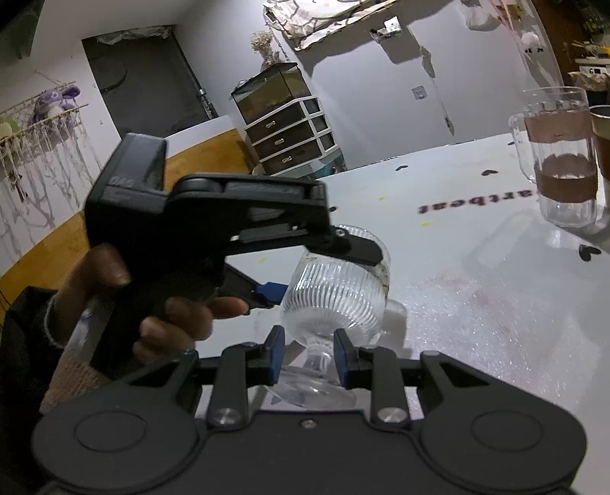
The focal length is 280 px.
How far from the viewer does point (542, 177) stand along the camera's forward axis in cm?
19.9

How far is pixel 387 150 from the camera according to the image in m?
1.226

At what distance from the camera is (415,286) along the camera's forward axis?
0.241 metres

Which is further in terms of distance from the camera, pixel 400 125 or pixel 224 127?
pixel 224 127

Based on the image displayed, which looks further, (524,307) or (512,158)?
(512,158)

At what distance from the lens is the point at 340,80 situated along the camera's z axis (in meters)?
1.109

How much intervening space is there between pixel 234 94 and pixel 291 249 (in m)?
1.154

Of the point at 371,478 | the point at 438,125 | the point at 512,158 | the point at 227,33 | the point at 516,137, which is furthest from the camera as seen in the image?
the point at 227,33

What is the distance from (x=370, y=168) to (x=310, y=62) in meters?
0.861

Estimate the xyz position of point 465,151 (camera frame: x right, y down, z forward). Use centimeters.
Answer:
(32.0, -23.6, 49.3)

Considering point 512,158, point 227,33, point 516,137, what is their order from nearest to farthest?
point 516,137 → point 512,158 → point 227,33

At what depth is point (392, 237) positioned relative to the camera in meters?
0.334

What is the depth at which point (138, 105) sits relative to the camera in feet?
3.558

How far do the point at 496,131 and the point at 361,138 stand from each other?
639 mm

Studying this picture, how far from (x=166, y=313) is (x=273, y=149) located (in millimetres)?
1243

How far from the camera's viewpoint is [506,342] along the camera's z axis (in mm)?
148

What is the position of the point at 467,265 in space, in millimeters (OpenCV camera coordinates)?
(140, 1, 228)

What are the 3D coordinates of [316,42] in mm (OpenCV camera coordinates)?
(21, -1010, 995)

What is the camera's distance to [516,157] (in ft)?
1.202

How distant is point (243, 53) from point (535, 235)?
1.591m

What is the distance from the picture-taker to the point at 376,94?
1087 millimetres

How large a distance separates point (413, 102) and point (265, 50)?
731mm

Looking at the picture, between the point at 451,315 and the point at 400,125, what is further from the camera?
the point at 400,125
